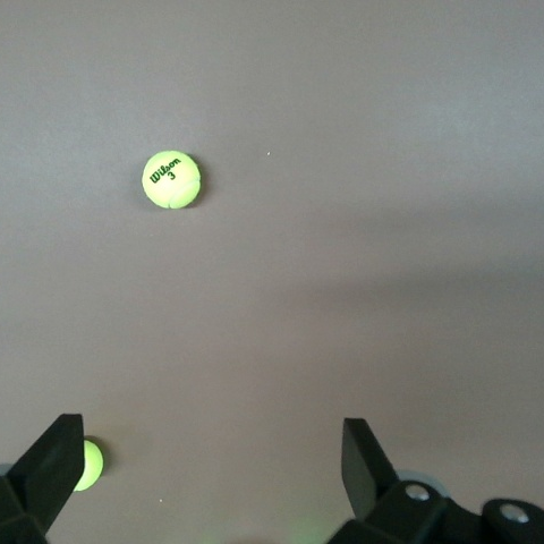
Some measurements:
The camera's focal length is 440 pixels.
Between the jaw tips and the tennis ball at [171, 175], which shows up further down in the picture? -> the jaw tips
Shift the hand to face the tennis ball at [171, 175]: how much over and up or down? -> left 2.7 inches, up 5.8 inches
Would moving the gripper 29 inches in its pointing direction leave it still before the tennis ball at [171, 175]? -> no
